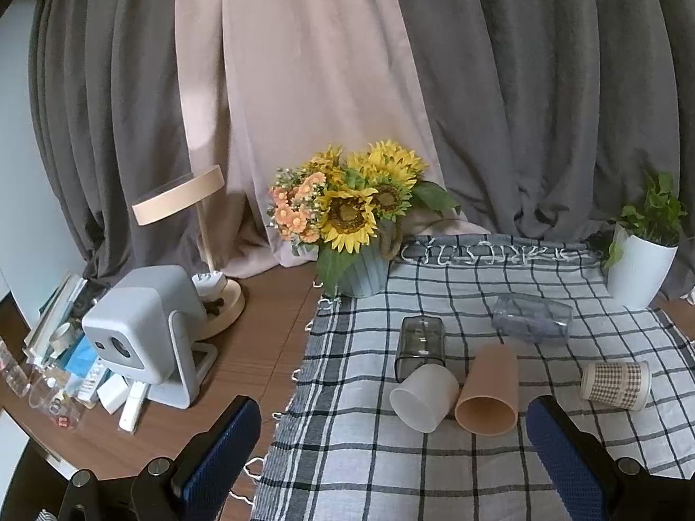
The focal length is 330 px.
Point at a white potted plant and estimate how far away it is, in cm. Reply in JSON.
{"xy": [648, 234], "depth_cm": 44.9}
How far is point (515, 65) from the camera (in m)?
0.42
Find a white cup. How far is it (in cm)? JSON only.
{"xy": [422, 401], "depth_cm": 34.1}
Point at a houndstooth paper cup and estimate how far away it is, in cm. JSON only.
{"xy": [621, 384], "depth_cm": 32.9}
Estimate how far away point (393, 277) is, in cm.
64.8
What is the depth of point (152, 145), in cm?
51.8
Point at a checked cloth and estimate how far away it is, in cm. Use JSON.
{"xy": [363, 501], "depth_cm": 30.3}
